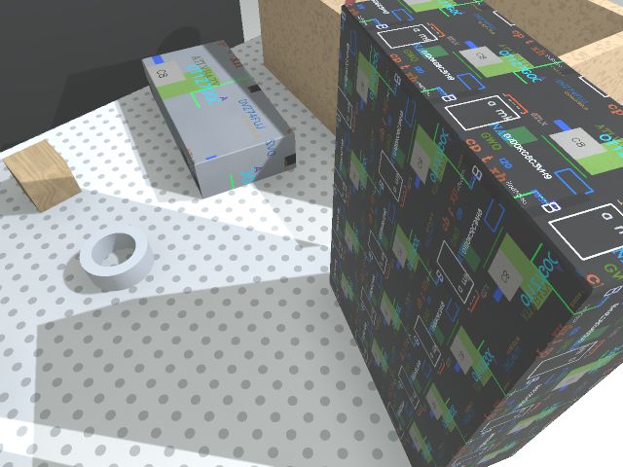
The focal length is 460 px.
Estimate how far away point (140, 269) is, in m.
0.343
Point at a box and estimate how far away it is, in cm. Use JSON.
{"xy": [219, 118], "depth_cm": 41.3}
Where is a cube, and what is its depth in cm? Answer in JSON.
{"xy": [42, 175], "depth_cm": 37.7}
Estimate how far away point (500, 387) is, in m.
0.148
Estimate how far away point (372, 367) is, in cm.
29.2
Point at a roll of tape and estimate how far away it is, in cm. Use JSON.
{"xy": [111, 244], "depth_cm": 36.2}
